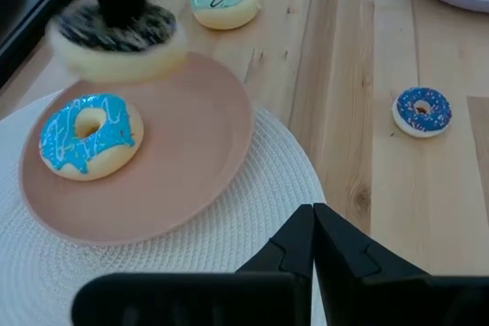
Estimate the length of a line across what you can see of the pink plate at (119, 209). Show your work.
Physical size ≈ 18.6 cm
Edge pixels: (20, 184), (253, 124)
Apparent size = √((253 − 20)² + (184 − 124)²) = 241 px
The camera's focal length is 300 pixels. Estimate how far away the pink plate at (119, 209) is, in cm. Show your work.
Distance = focal length × physical size ÷ apparent size = 300 × 18.6 ÷ 241 = 23.2 cm
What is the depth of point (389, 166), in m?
0.247
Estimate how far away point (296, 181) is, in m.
0.243
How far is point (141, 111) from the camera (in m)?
0.281
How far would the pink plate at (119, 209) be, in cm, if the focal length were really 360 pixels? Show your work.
Distance = focal length × physical size ÷ apparent size = 360 × 18.6 ÷ 241 = 27.8 cm
